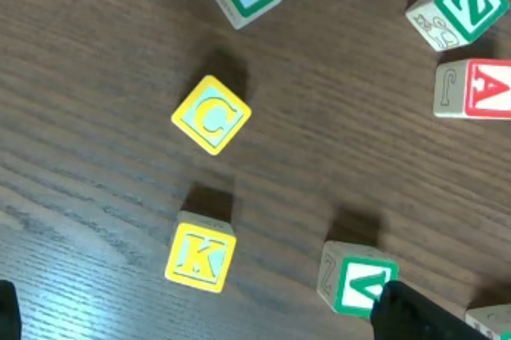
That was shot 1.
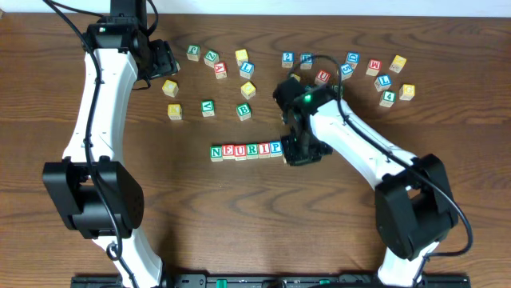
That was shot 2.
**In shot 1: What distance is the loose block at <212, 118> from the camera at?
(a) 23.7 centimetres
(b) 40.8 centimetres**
(a) 23.7 centimetres

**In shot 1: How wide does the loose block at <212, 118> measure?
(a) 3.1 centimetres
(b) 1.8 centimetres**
(a) 3.1 centimetres

